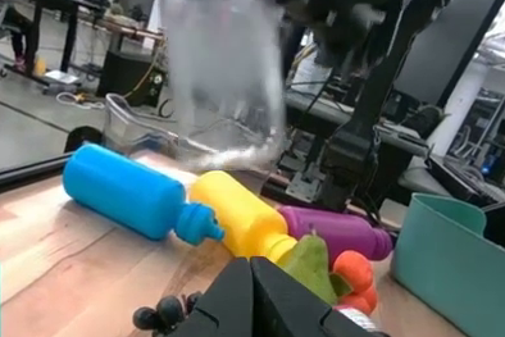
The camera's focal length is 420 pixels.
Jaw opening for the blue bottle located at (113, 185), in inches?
Around 2.8 in
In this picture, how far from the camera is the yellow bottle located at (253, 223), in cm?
Around 46.7 cm
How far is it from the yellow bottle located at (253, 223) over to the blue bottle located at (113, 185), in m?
Around 0.164 m
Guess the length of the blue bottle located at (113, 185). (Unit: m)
Around 0.198 m
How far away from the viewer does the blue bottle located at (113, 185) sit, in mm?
Around 471 mm
